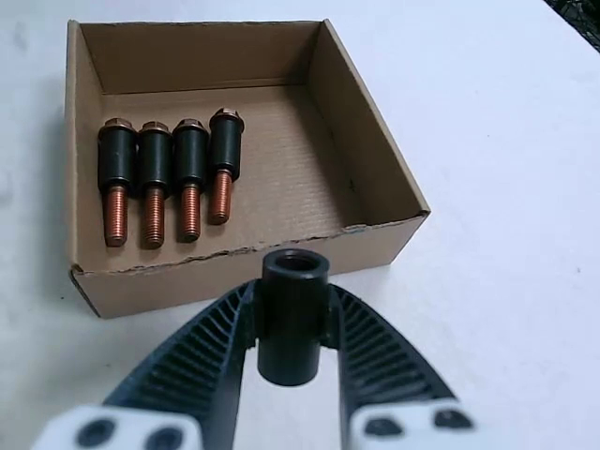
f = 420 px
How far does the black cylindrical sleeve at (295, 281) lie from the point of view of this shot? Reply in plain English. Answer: The depth at the black cylindrical sleeve at (295, 281) is 120 millimeters.
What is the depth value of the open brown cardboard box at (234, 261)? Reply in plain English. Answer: The image puts the open brown cardboard box at (234, 261) at a depth of 176 millimeters.
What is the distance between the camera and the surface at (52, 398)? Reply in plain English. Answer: The surface at (52, 398) sits 171 millimeters from the camera.
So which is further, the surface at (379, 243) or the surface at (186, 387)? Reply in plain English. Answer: Of the surface at (379, 243) and the surface at (186, 387), the camera is farther from the surface at (379, 243).
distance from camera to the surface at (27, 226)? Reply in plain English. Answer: From where the picture was taken, the surface at (27, 226) is about 211 millimeters away.
